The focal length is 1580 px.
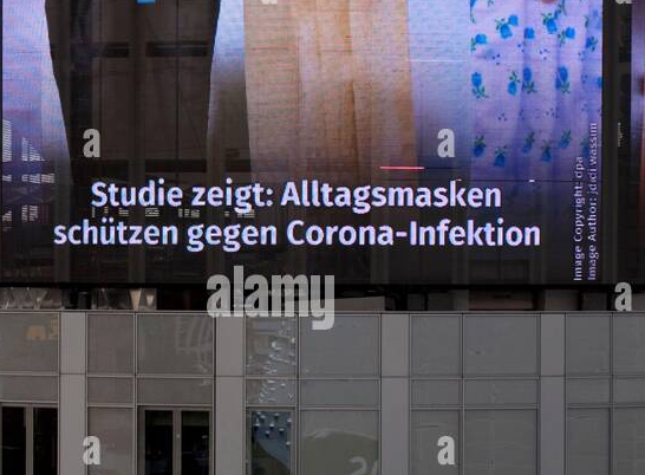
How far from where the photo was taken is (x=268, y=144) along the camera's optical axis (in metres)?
31.6

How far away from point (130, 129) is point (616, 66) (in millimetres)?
10016

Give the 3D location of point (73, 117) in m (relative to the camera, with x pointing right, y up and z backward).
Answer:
(-5.05, 2.43, -32.18)

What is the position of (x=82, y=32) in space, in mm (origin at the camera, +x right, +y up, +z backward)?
(-4896, 4162, -32373)

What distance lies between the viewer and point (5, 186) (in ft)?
107

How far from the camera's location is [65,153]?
3212cm

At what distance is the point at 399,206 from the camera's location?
31.6 metres

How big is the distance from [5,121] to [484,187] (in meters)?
9.86

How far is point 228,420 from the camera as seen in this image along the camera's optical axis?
30156mm

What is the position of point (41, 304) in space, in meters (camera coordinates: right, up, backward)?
(-5.77, -1.37, -32.28)

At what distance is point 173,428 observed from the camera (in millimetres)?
30358

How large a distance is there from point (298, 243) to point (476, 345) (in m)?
4.06

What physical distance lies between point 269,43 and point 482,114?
4484 millimetres

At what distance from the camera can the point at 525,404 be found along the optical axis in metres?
30.6

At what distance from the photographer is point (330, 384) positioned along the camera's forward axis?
3013cm

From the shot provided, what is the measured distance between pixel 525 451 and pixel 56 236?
33.9 ft

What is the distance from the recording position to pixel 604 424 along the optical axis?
31.1 m

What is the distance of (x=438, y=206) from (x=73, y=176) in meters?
7.40
